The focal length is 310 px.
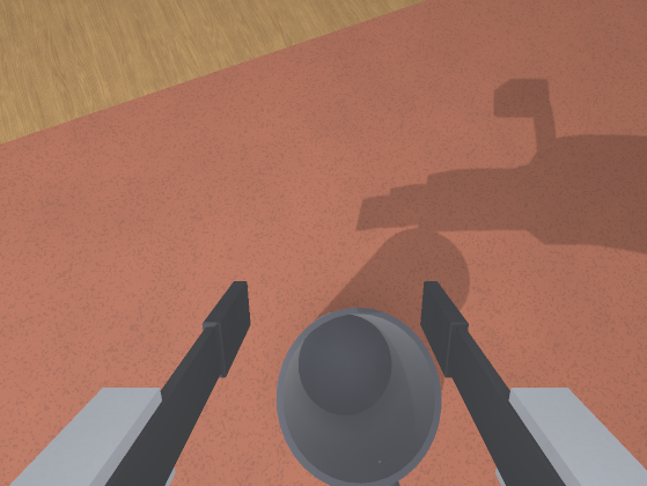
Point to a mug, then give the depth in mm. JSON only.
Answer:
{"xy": [359, 400], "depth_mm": 227}

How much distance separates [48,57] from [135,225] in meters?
1.481

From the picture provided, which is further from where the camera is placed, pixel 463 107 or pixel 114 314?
pixel 463 107

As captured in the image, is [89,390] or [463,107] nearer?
[89,390]

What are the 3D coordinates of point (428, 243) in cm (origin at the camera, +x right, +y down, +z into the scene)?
(9.0, 0.0, 25.7)

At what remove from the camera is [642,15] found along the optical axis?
315 mm

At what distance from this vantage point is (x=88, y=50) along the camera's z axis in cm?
120.7

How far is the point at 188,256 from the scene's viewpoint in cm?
25.5

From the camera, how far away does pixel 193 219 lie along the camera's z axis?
262mm

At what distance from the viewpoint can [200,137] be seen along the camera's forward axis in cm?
27.9

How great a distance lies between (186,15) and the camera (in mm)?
1249

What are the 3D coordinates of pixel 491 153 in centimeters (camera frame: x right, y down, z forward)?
(15.7, -8.4, 27.6)

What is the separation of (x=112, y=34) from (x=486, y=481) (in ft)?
5.617

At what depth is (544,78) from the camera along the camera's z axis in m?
0.295

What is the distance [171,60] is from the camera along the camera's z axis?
119.8cm

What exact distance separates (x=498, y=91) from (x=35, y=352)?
17.79 inches

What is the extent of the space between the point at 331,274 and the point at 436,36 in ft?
0.893
